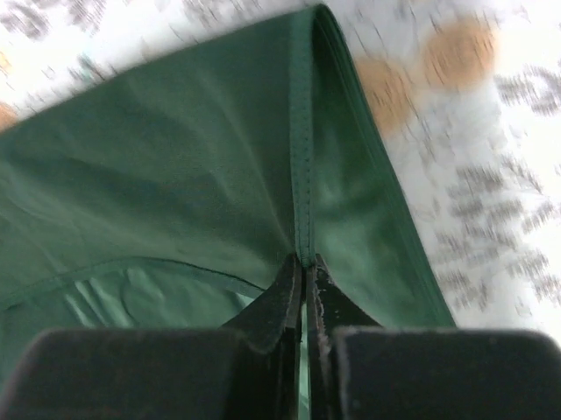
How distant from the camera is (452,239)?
0.604 ft

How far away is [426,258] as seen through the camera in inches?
7.54

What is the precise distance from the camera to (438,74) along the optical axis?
0.157 metres

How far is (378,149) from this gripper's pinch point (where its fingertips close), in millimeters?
66

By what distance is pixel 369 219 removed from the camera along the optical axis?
185mm

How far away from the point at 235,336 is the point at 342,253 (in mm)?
163

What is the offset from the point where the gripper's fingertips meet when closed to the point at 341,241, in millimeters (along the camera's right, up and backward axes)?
(21, 4, -41)

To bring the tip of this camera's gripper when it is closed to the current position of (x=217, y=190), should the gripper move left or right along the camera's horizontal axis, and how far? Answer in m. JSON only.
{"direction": "left", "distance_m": 0.043}

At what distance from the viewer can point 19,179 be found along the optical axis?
249 mm

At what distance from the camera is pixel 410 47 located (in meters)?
0.156

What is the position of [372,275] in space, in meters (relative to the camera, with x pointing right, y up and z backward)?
(0.049, -0.034, -0.197)

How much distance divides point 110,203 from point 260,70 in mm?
123

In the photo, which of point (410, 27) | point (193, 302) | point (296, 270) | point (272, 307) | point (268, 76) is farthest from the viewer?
point (193, 302)

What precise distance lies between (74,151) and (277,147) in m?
0.128

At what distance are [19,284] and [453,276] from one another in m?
0.313

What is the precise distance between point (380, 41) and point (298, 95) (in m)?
0.042

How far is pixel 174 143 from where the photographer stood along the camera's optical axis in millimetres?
205

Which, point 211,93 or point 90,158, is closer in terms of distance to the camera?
point 211,93

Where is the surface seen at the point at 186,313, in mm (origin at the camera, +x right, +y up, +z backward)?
(-63, -70, -260)

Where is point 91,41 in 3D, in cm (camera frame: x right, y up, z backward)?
(-9.6, 8.7, -20.1)

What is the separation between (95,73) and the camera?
0.683ft

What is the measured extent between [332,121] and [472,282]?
111mm

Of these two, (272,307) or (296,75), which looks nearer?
(272,307)

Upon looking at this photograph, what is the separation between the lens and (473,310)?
0.197 metres

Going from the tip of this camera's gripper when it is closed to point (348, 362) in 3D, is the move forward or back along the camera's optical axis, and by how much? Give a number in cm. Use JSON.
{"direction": "back", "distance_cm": 11.7}

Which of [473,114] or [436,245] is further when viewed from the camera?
[436,245]

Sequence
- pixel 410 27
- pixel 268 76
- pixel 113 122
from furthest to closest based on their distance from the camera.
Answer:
pixel 113 122, pixel 268 76, pixel 410 27
